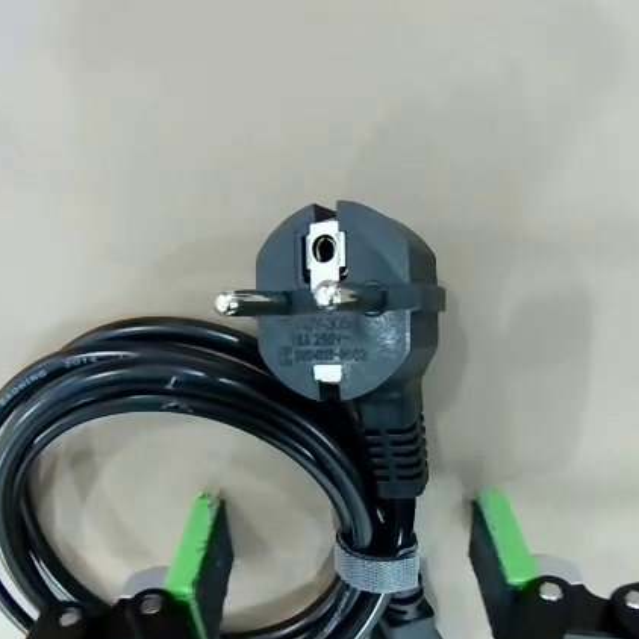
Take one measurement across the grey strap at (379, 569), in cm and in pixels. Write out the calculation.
Actual span ≈ 2.2 cm
Endpoints: (334, 568), (418, 570)
Apparent span = √((418 − 334)² + (570 − 568)²) = 84 px
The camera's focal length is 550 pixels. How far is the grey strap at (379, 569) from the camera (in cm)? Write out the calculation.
Depth = focal length × actual span / apparent span = 550 × 2.2 / 84 = 14.4 cm
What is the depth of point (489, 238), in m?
0.131
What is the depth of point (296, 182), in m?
0.123
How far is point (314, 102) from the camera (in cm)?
11.8
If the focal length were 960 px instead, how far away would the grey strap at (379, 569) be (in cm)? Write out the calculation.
Depth = focal length × actual span / apparent span = 960 × 2.2 / 84 = 25.1 cm
